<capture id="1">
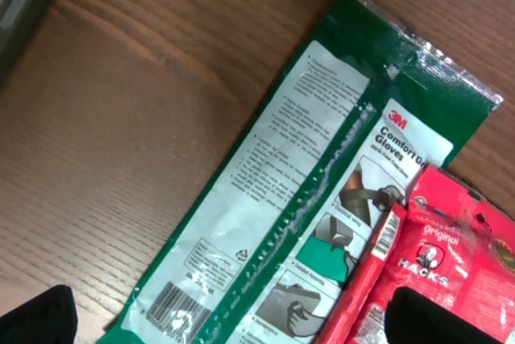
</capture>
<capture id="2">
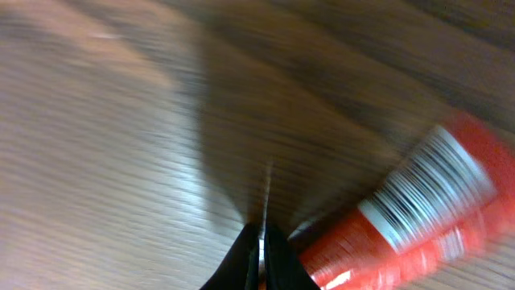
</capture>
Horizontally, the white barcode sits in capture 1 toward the left.
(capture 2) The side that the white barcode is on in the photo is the right.
